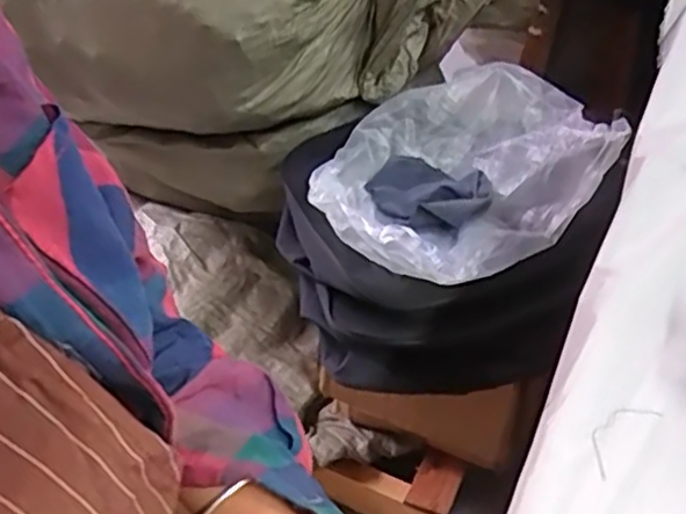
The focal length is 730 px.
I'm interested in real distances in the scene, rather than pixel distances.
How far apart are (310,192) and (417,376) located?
11.66 inches

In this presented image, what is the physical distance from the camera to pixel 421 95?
1.110 m

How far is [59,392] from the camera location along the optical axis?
19.5cm

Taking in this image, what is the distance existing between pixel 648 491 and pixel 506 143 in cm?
70.3

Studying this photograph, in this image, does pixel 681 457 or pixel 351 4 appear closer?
pixel 681 457

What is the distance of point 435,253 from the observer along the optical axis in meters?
0.940

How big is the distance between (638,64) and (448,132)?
646 mm

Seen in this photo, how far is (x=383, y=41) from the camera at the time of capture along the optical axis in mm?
1219

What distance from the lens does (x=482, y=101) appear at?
1.125 meters

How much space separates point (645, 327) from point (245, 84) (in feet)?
2.487

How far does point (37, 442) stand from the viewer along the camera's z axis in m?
0.188

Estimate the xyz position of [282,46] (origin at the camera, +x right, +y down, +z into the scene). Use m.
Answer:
(-0.093, -0.323, 1.120)

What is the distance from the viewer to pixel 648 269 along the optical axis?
56.2 centimetres

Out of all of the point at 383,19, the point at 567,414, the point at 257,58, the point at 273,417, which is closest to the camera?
the point at 273,417

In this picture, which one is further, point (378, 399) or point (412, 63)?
point (412, 63)

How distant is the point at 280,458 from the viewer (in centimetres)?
31.1

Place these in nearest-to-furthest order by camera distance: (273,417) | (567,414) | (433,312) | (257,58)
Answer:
(273,417) < (567,414) < (433,312) < (257,58)

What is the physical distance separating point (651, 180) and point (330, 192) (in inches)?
19.10

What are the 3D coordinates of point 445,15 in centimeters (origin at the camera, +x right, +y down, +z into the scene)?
(16.9, -40.0, 121.2)

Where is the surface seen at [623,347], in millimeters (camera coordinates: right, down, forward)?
(195, 63, 512)

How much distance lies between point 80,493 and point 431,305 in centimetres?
76.7

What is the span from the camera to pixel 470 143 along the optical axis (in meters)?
1.109

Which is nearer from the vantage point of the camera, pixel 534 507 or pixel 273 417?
pixel 273 417
